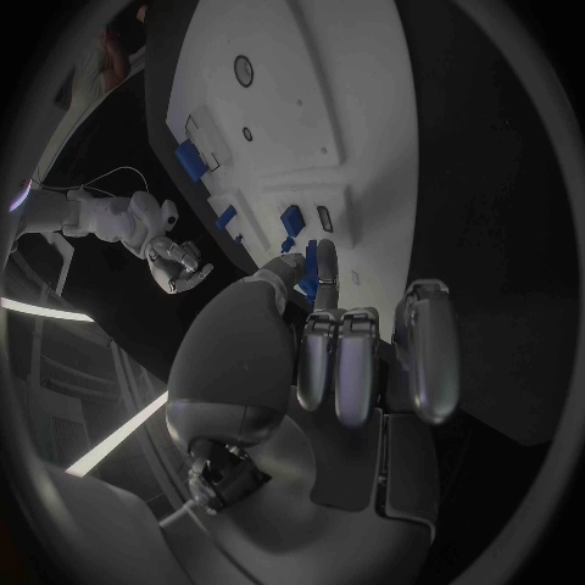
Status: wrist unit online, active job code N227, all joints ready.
Q: Looking at this photo, what's the depth of the board at pixel (x=294, y=133)? A rough figure will do. Tell me briefly.
A: That's 0.10 m.
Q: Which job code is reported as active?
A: The active job code is N227.
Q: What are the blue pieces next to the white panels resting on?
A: They are on a large white surface.
Q: I need to know: is the surface at (x=267, y=170) over 0.09 m from the camera? True or false?
A: True.
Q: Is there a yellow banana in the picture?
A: No, there isn't.
Q: Using depth, how far is the surface at (x=267, y=170) from the surface at (x=310, y=194)? A rough figure will do. Tell me briefly.
A: It comes to 0.05 m.
Q: Say how far the board at pixel (x=294, y=133) is from the surface at (x=235, y=224). A rough figure will do. Tell me briefly.
A: Estimated: 0.24 m.
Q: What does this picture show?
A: A fisheye view past a metallic robot hand shows a white surface with blue pieces on it, with another robotic hand off to the left.
